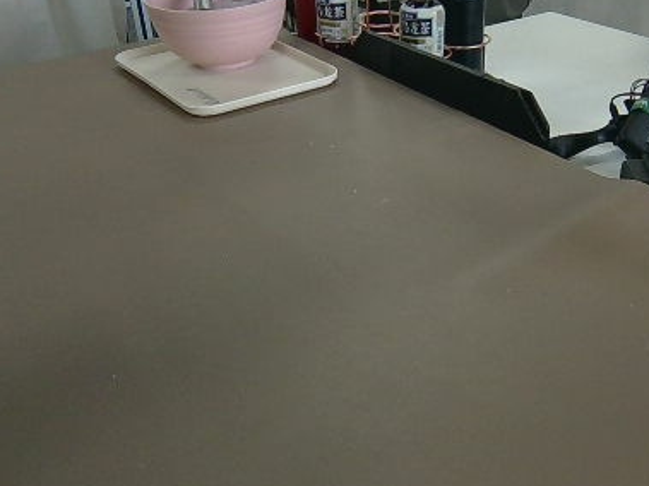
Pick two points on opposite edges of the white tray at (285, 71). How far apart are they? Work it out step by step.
True size: about 26.3 cm
Edges: (141, 80), (335, 77)
Apparent size = sqrt((335 - 141)^2 + (80 - 77)^2) = 194 px
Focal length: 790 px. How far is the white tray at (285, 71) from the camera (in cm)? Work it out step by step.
Distance = focal length * true size / apparent size = 790 * 26.3 / 194 = 107.1 cm
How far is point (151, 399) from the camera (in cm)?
53.3
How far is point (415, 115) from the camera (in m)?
0.96
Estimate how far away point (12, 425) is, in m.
0.52
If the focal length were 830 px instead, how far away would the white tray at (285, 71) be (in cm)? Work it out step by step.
Distance = focal length * true size / apparent size = 830 * 26.3 / 194 = 112.5 cm
